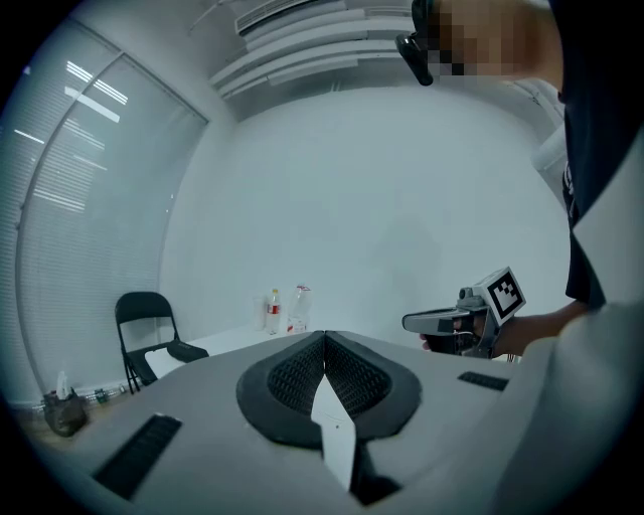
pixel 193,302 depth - 40 inches
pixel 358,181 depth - 30 inches
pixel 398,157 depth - 28 inches
